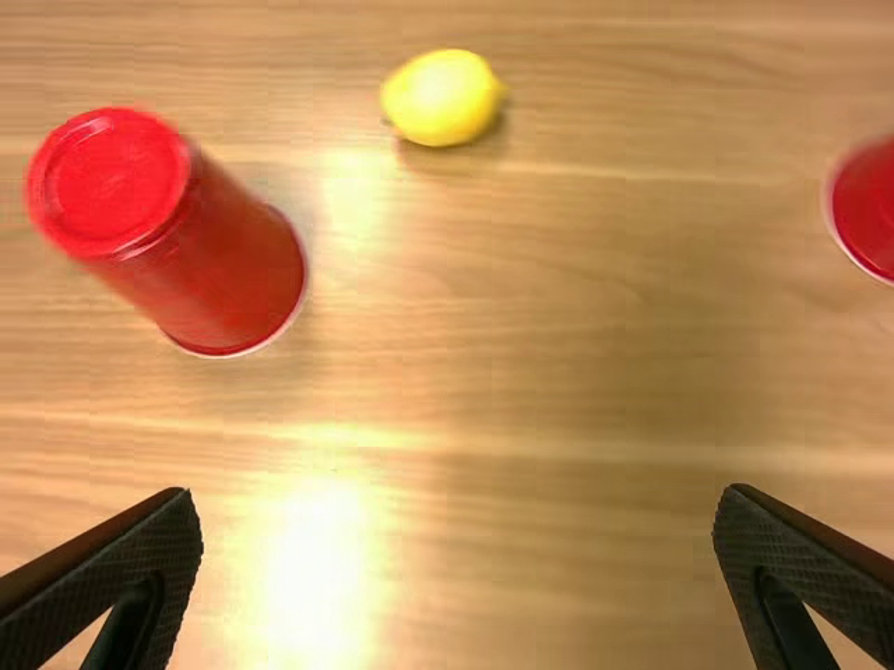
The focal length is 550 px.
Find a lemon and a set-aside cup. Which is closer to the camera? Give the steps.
Lemon: pixel (440, 98), depth ≈ 29.3 cm
Set-aside cup: pixel (168, 235), depth ≈ 20.6 cm
Comparison: 20.6 < 29.3
Answer: set-aside cup
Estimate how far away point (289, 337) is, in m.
0.30
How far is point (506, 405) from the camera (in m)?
0.30
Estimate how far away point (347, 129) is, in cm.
33.3
